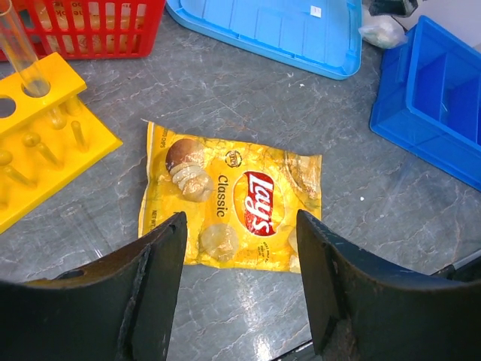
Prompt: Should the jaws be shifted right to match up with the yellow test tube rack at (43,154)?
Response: no

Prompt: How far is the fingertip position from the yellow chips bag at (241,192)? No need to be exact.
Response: The yellow chips bag at (241,192) is 23 centimeters away.

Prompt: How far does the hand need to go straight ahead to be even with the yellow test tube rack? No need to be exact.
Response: Roughly 11 centimeters ahead of the tips.

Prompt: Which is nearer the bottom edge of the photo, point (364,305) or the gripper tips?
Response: Point (364,305) is closer to the bottom edge than the gripper tips.

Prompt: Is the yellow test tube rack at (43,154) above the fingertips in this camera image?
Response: Yes.

